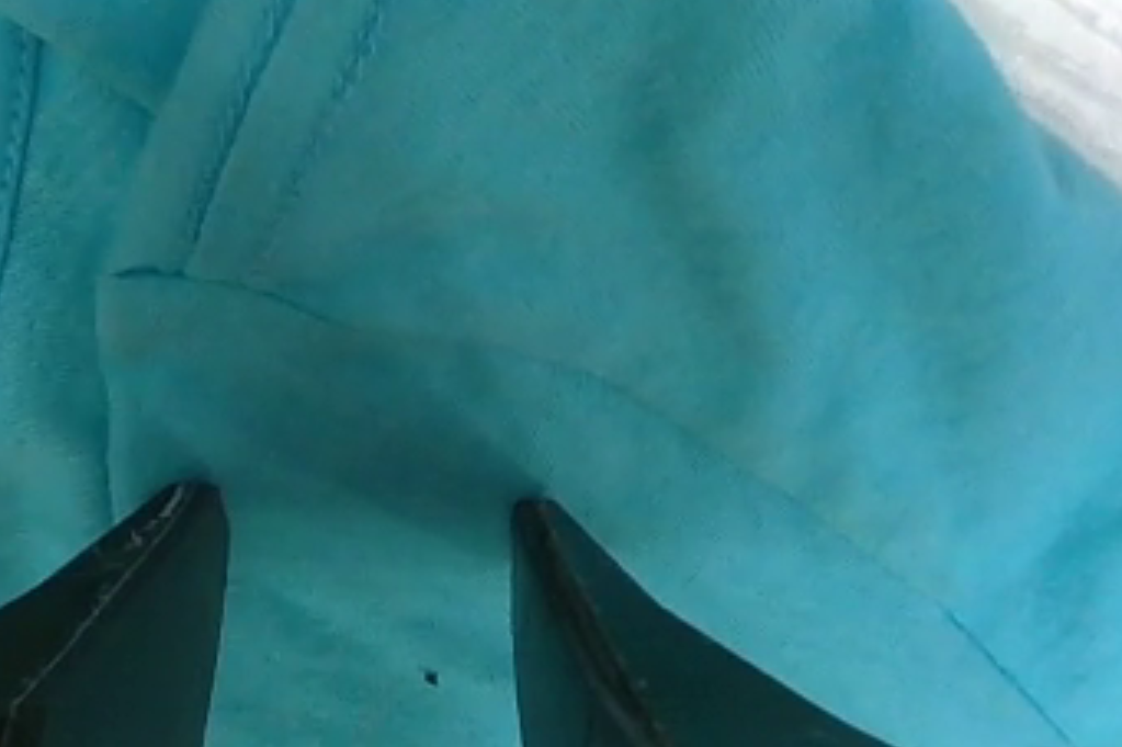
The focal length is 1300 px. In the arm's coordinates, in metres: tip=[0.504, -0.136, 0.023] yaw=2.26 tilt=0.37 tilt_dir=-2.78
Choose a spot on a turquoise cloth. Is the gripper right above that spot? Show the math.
Turquoise cloth: at (327, 110)
Going straight down, the gripper lands at: (360, 516)
Gap right in the picture ~ -0.003 m
Gap up in the picture ~ 0.049 m
Picture right, in the arm's axes = (cos(yaw), sin(yaw)) = (cos(2.26), sin(2.26)) = (-0.636, 0.772)
Picture up, in the arm's axes = (-sin(yaw), cos(yaw)) = (-0.772, -0.636)
Move = gap right * picture right + gap up * picture up = -0.003 * (-0.636, 0.772) + 0.049 * (-0.772, -0.636) = (-0.036, -0.033) m
Target = tip + move = (0.504, -0.136) + (-0.036, -0.033) = (0.468, -0.169) m
Length of the move = sqrt((-0.036)**2 + (-0.033)**2) = 0.049 m
Lined up (within 0.02 m)? 0.049 >= 0.02, so no
